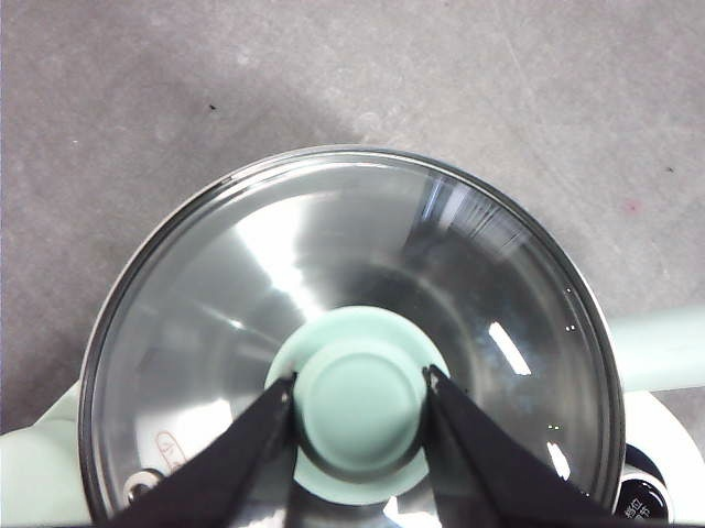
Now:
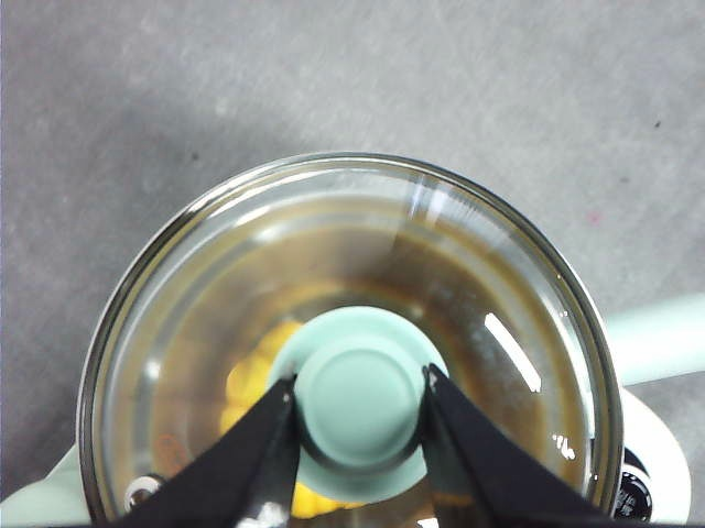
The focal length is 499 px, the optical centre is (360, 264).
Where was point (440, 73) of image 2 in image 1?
[480, 37]
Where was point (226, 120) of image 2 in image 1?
[247, 71]
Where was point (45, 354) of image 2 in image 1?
[45, 300]
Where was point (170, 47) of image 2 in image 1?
out of view
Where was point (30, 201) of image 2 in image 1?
[39, 141]
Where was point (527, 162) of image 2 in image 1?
[565, 141]
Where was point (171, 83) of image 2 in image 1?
[193, 27]
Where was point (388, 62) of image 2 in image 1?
[425, 21]
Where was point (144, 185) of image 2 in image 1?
[158, 133]
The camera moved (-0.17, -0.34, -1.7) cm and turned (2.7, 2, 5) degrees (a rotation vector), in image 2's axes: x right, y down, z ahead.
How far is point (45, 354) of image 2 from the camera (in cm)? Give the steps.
Match in image 1: (45, 300)
Lens distortion: small
Corrected for the turn = (45, 300) rotated by (-2.7, -2, -5) degrees = (24, 354)
Shift in x = 24 - 45 = -21 px
Pixels from centre = 24 - 360 = -336 px
Depth = (focal length × move right - pixels from centre × move ahead) / shift = (499 × (-0.17) - (-336) × (-1.7)) / (-21) = (-84.83 - 571.2) / (-21) = -656.03 / (-21) = 31.2 cm
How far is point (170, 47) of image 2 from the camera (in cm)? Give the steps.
Match in image 1: out of view, so can't triangulate
Depth by eye ≈ 35.9 cm
